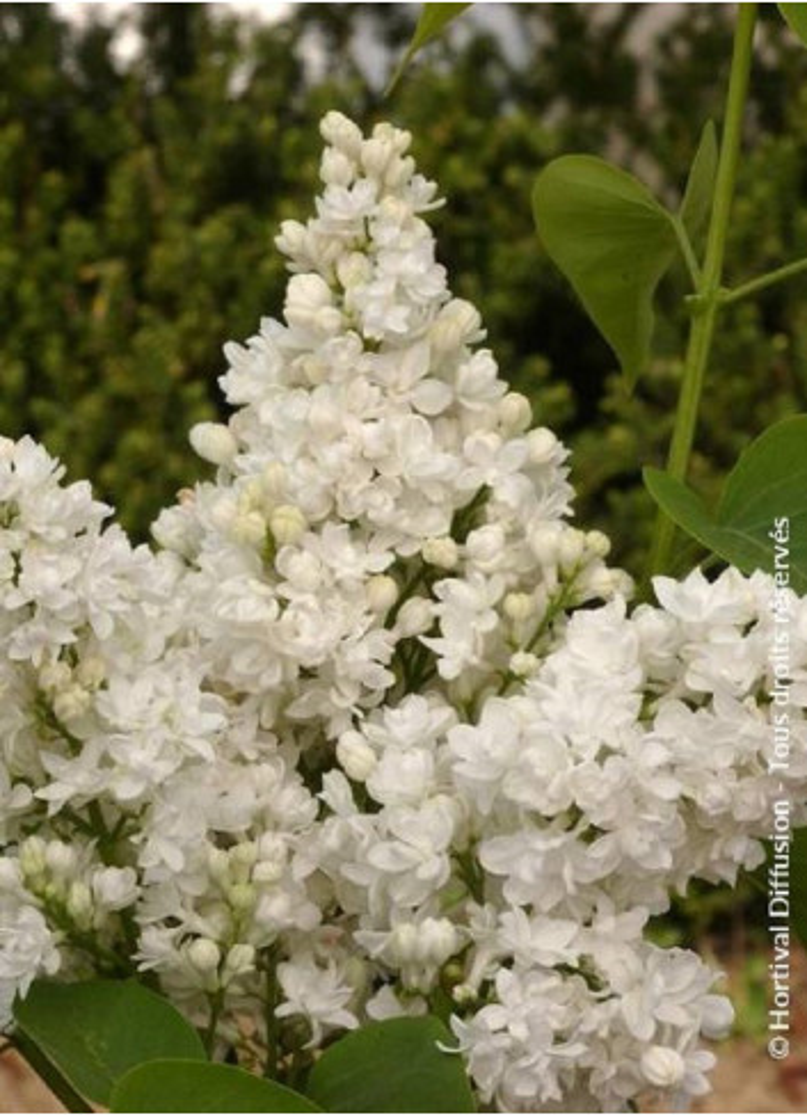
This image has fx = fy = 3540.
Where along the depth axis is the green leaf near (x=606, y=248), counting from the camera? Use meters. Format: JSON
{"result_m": 0.966}

